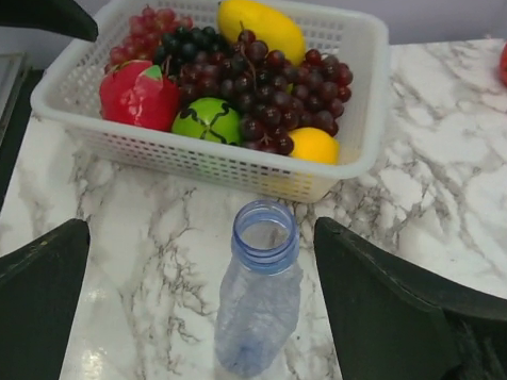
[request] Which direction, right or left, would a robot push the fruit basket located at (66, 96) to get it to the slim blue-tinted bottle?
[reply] Right.
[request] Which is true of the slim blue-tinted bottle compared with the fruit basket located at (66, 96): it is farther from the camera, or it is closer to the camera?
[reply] Closer.
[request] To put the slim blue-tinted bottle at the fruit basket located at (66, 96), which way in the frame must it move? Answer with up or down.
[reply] Up.
